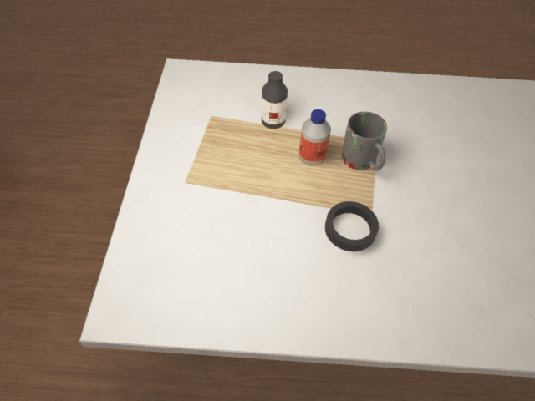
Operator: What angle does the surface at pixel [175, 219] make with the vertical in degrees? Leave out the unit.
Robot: 90
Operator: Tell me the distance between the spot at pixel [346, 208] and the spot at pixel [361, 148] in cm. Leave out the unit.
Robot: 12.8
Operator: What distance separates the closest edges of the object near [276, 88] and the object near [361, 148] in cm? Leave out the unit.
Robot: 14.8
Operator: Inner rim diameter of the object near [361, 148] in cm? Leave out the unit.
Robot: 7.5
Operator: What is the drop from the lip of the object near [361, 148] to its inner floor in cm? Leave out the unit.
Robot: 9.5
